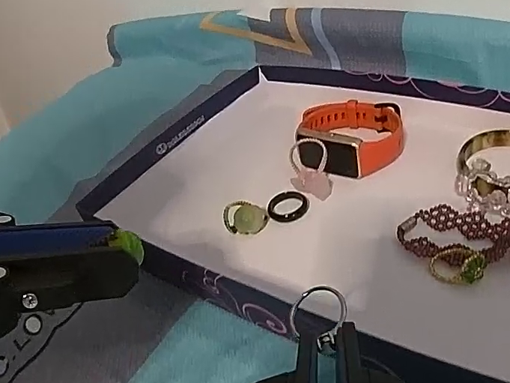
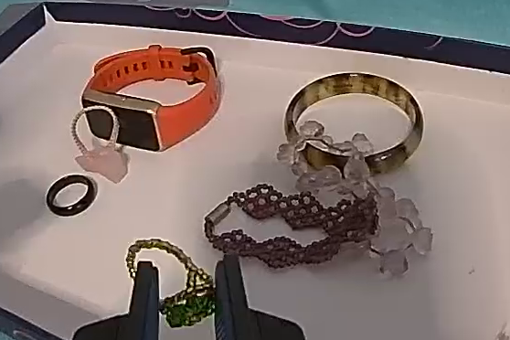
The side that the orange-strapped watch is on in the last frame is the left.
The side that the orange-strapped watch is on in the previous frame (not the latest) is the right.
